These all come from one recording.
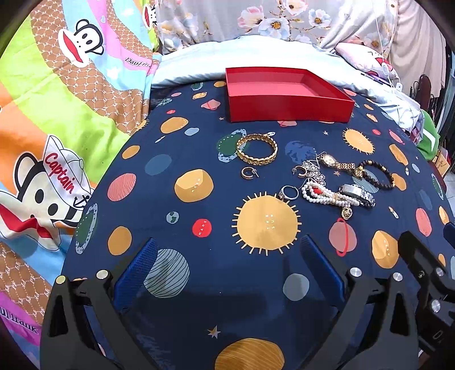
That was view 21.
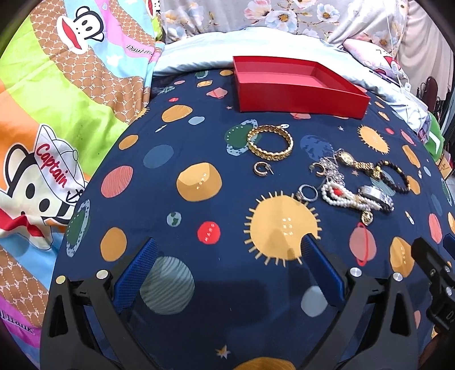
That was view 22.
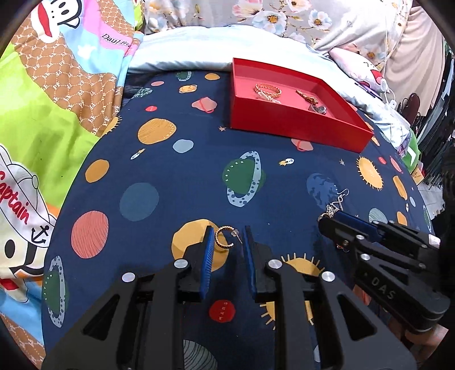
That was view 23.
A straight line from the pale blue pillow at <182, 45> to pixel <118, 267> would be 0.59 metres long.
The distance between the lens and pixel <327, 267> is 0.13 metres.
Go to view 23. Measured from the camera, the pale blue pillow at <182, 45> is 0.41 metres away.
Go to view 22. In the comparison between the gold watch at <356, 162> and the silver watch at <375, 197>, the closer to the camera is the silver watch.
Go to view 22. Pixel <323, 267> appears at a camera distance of 0.08 metres.
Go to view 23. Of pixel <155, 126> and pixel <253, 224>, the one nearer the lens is pixel <253, 224>.
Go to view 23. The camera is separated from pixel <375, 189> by 0.21 metres.
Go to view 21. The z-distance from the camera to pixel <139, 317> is 0.11 metres.
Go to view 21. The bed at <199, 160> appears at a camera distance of 0.23 metres.
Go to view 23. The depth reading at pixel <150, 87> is 0.30 metres.
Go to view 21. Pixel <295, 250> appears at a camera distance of 0.15 metres.
